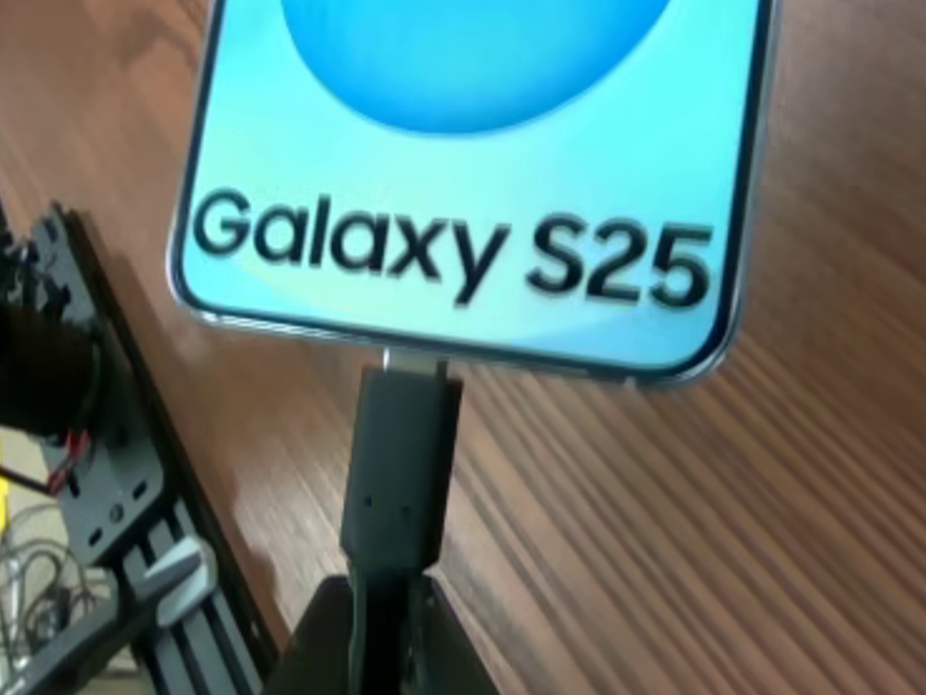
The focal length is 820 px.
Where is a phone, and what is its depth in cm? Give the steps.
Position in the image: (495, 26)
Endpoints: (203, 55), (760, 129)
Apparent size = √((760 − 203)² + (129 − 55)²) = 562 px
Physical size ≈ 6.8 cm
Distance = focal length × physical size / apparent size = 820 × 6.8 / 562 = 9.9 cm
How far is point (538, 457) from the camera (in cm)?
30.5
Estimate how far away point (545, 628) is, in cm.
28.4
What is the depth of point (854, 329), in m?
0.26
